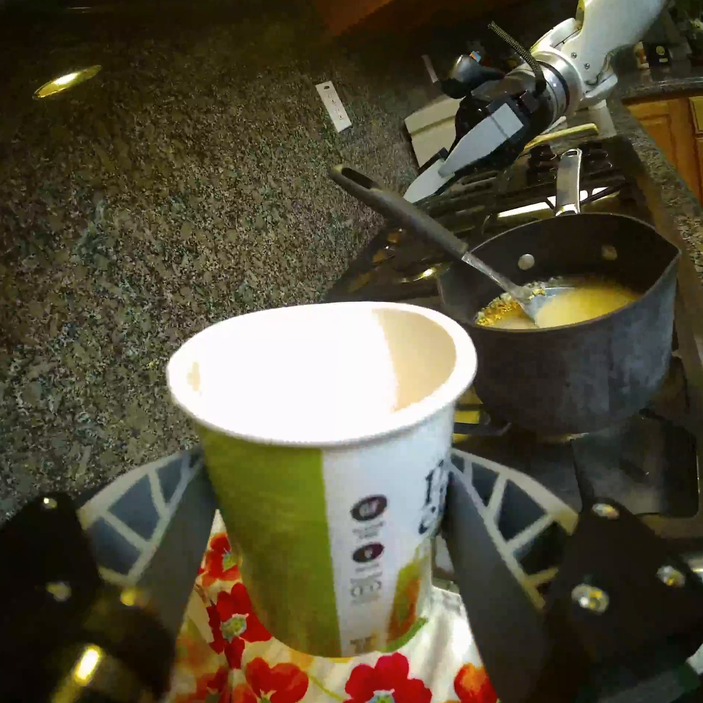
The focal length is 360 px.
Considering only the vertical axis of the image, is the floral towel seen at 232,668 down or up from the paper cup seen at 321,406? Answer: Down.
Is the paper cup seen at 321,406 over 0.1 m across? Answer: No.
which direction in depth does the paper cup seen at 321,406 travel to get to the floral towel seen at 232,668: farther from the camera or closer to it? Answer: Farther.
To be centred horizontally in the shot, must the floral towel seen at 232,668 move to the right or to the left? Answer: Right.
